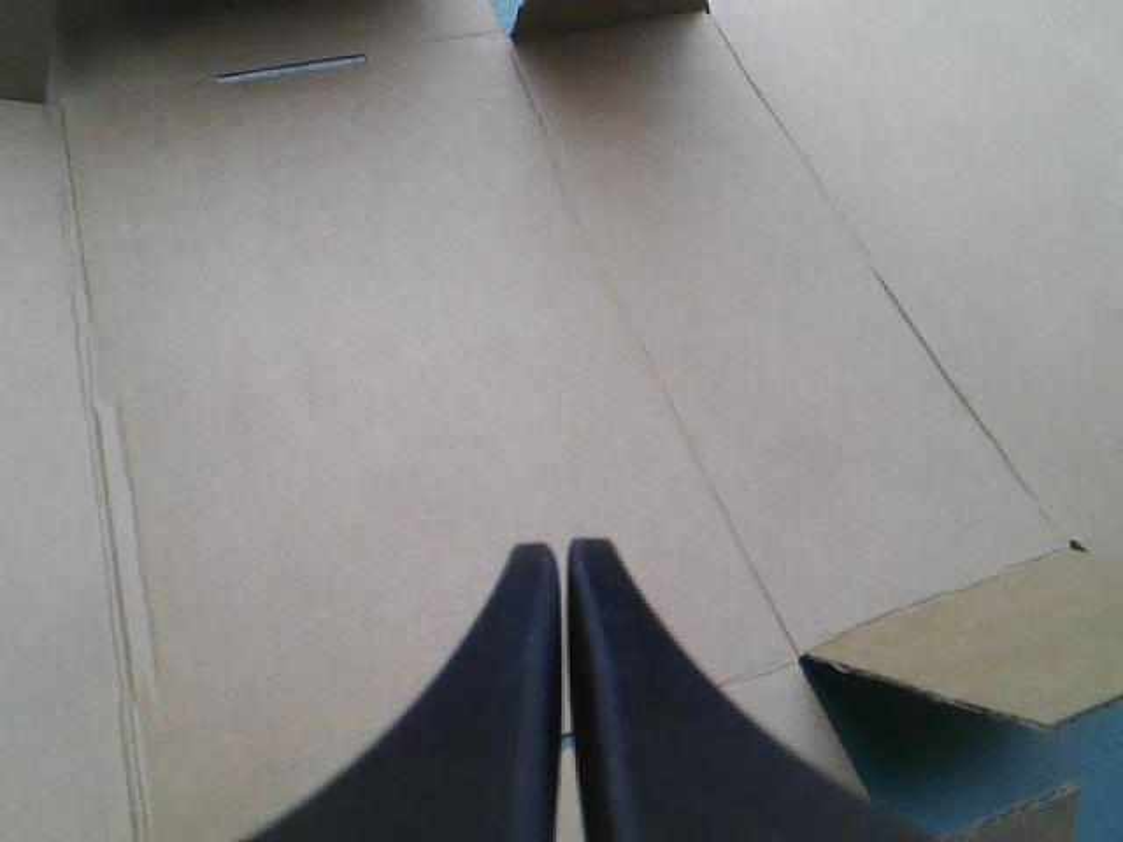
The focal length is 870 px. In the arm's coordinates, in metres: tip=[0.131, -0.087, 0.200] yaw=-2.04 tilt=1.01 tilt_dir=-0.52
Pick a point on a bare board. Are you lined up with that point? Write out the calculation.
Bare board: at (441, 351)
Going straight down, the gripper lands at: (528, 806)
Offset right in the picture: about -0.031 m
Offset up in the picture: about 0.142 m
Picture right, in the arm's axes = (cos(yaw), sin(yaw)) = (cos(-2.04), sin(-2.04)) = (-0.452, -0.892)
Picture up, in the arm's axes = (-sin(yaw), cos(yaw)) = (0.892, -0.452)
Move = offset right * picture right + offset up * picture up = -0.031 * (-0.452, -0.892) + 0.142 * (0.892, -0.452) = (0.141, -0.037) m
Goal = tip + move = (0.131, -0.087) + (0.141, -0.037) = (0.272, -0.124) m
Distance to move = sqrt(0.141^2 + (-0.037)^2) = 0.146 m
Lined up (within 0.02 m)? 0.146 >= 0.02, so no
